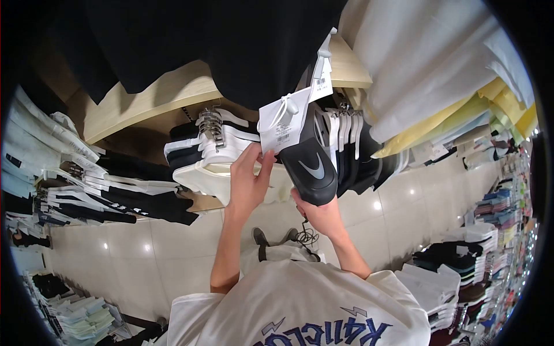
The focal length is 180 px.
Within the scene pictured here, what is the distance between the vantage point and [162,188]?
2.379ft

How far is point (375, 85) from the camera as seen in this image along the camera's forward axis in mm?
326

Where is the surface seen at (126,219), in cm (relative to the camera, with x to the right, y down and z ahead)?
(-125.9, 35.9, 108.6)

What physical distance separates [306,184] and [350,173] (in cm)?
50.2

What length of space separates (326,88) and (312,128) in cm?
48.4

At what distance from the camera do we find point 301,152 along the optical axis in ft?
0.852

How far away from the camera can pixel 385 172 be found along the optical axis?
0.757 m

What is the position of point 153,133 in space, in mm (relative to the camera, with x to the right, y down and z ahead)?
(-1202, -439, 1421)

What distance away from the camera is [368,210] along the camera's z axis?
165.0 centimetres

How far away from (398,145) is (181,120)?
0.878 meters

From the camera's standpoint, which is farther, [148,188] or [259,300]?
[148,188]

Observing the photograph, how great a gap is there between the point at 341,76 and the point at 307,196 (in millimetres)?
265

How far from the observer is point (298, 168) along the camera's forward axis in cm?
25.4

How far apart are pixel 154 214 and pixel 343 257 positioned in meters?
0.818

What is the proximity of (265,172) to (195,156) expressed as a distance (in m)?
0.314

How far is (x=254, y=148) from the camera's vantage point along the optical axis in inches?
10.96

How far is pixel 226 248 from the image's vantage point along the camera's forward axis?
339 millimetres

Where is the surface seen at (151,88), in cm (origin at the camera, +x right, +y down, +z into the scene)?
(-26.1, -19.0, 27.1)

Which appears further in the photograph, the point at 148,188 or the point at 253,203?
the point at 148,188

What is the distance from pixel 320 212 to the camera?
286 millimetres
